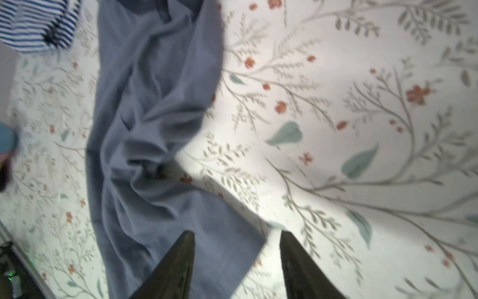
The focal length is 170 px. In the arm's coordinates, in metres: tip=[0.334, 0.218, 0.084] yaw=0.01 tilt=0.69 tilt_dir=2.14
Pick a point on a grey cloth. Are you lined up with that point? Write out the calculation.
Grey cloth: pixel (161, 59)
Spot straight below the gripper: (265, 209)
Error right in the image ≈ -0.114 m
Error up in the image ≈ 0.155 m
Image right, in the arm's axes = (cos(yaw), sin(yaw)) = (cos(0.01), sin(0.01)) = (1.000, 0.010)
Image up, in the arm's axes = (-sin(yaw), cos(yaw)) = (-0.010, 1.000)
Move = error right × image right + error up × image up = -0.114 × (1.000, 0.010) + 0.155 × (-0.010, 1.000) = (-0.116, 0.154) m
New position = tip + move = (0.334, 0.218) + (-0.116, 0.154) = (0.218, 0.372) m
Length of the move = √((-0.116)² + 0.154²) = 0.193 m
Lined up (within 0.02 m)? 0.193 ≥ 0.02, so no
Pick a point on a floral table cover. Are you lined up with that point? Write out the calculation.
Floral table cover: pixel (336, 141)
Spot straight below the gripper: (265, 209)
Error right in the image ≈ 0.062 m
Error up in the image ≈ 0.057 m
Image right, in the arm's axes = (cos(yaw), sin(yaw)) = (cos(0.01), sin(0.01)) = (1.000, 0.010)
Image up, in the arm's axes = (-sin(yaw), cos(yaw)) = (-0.010, 1.000)
Move = error right × image right + error up × image up = 0.062 × (1.000, 0.010) + 0.057 × (-0.010, 1.000) = (0.061, 0.058) m
New position = tip + move = (0.334, 0.218) + (0.061, 0.058) = (0.395, 0.276) m
Length of the move = √(0.061² + 0.058²) = 0.084 m
Lined up (within 0.02 m)? 0.084 ≥ 0.02, so no
